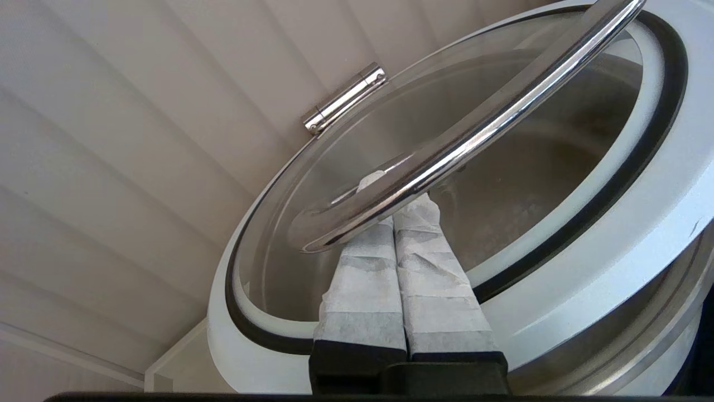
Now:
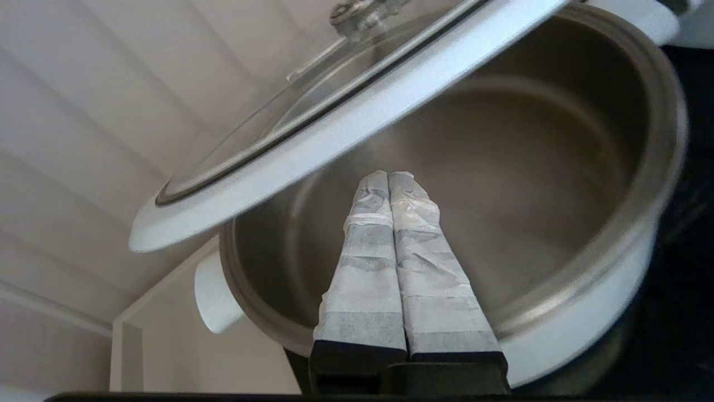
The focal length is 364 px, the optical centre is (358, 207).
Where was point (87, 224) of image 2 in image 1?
[122, 278]
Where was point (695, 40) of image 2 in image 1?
out of view
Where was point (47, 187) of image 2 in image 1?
[87, 245]
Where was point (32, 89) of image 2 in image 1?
[77, 156]
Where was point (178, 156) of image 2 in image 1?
[208, 209]
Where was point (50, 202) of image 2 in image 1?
[90, 259]
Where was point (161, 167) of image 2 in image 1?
[192, 220]
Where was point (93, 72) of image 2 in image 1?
[132, 136]
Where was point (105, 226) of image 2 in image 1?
[139, 279]
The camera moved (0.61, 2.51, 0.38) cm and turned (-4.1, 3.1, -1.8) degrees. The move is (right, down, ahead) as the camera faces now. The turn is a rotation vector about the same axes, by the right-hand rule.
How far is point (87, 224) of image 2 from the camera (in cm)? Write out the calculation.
Match in image 1: (122, 278)
Lens distortion: small
Without the rotation = (122, 278) rotated by (4.1, -3.1, 1.8) degrees = (94, 246)
Shift in y = 246 - 224 = 22 px
Pixels from centre = 246 - 207 = 39 px
Depth = (focal length * move down - pixels from centre * move ahead) / shift = (364 * 2.51 - 39 * 0.38) / 22 = (913.64 - 14.82) / 22 = 898.82 / 22 = 40.9 cm
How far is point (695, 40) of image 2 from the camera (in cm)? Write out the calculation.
Match in image 1: out of view, so can't triangulate
Depth by eye ≈ 31.3 cm
